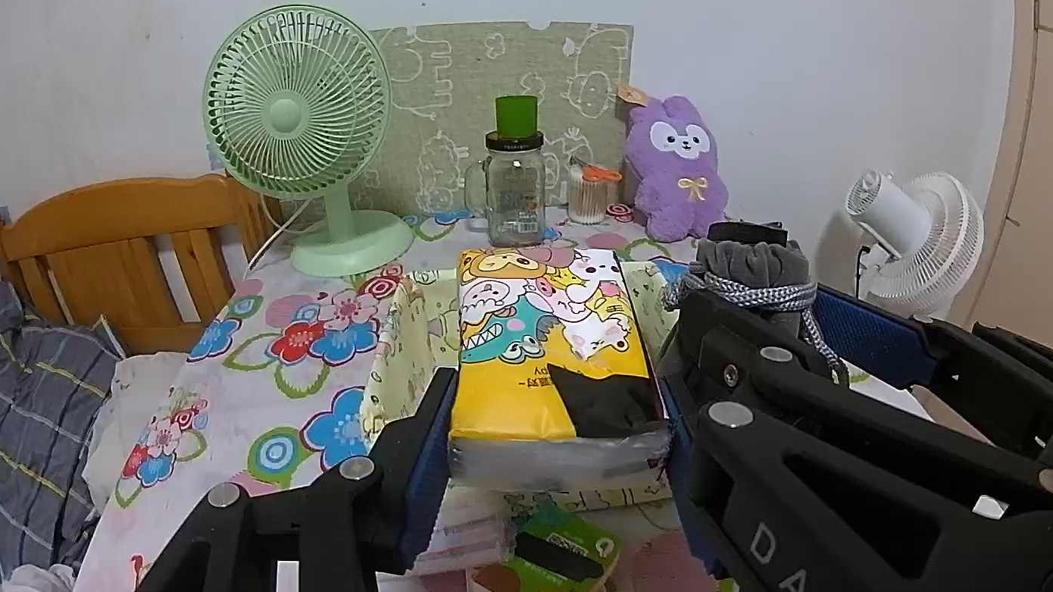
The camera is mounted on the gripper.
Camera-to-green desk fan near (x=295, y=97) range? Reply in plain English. 15.2 in.
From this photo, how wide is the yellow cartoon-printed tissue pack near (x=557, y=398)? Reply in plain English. Roughly 1.7 in.
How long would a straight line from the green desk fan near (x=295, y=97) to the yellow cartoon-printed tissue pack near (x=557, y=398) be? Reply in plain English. Just about 17.0 in.
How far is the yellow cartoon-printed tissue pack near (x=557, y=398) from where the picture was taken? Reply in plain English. Roughly 3.7 in from the viewpoint.
